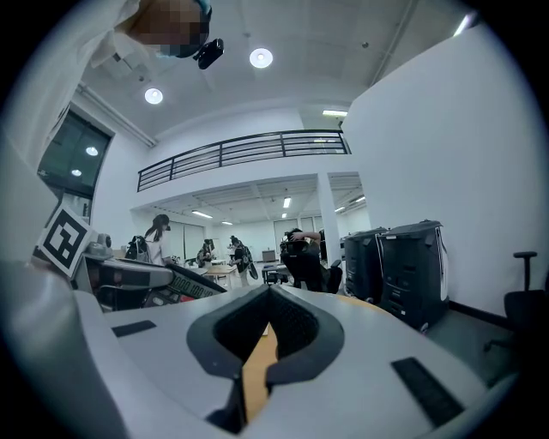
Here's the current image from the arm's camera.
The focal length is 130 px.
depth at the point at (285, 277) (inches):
98.8
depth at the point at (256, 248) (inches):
201.3
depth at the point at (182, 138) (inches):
112.0
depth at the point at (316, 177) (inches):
96.8
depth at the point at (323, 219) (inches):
91.6
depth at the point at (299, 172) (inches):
93.6
